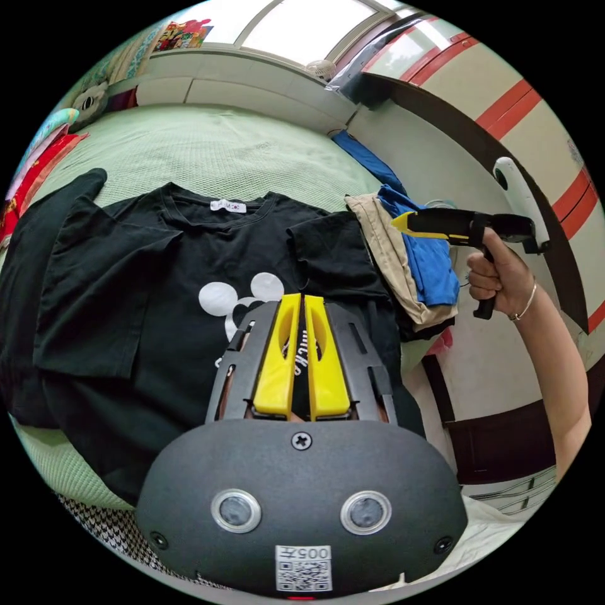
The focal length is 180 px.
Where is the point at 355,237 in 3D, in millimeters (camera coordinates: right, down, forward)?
(122, -170, 407)

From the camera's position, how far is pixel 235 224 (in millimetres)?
284

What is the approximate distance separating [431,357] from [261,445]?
1.760 metres

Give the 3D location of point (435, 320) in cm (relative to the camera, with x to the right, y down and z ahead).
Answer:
(29.3, 2.9, 33.9)

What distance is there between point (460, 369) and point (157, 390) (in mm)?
1871

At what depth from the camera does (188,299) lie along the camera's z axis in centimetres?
20.6

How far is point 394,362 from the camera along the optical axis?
329 mm

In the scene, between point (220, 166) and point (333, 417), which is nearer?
point (333, 417)

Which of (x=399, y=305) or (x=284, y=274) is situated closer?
(x=284, y=274)

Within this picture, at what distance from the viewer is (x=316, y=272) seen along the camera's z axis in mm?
315

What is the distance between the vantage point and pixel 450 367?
121.4cm

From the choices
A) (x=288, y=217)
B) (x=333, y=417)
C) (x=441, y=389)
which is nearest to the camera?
(x=333, y=417)

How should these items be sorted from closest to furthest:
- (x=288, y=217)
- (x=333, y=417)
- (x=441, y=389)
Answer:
1. (x=333, y=417)
2. (x=288, y=217)
3. (x=441, y=389)

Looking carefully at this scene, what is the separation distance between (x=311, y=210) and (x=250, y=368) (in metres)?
0.421

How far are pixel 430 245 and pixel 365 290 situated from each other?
24.4 cm

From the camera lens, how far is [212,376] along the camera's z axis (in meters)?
0.186

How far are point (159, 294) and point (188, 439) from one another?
0.219 meters

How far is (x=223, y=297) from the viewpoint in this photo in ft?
0.765

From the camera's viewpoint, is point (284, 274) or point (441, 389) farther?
point (441, 389)

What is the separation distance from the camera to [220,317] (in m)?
0.221

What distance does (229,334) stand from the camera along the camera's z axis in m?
0.218

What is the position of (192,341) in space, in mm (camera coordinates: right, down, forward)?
(-140, 42, 190)

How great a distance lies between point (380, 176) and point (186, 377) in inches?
59.76
